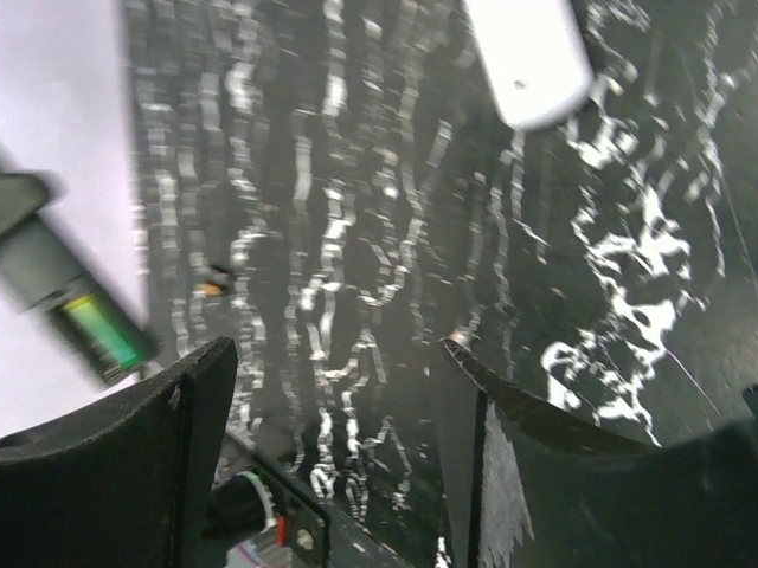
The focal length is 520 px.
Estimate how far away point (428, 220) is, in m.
0.324
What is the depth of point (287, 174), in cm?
42.1
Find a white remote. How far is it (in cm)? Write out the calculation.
Location: (534, 56)
Edges: (487, 69), (581, 40)
Apparent span = √((581 − 487)² + (69 − 40)²) = 98 px
Physical span ≈ 4.4 cm
Depth = focal length × physical span ÷ apparent span = 520 × 4.4 ÷ 98 = 23.3 cm
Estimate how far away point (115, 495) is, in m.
0.072
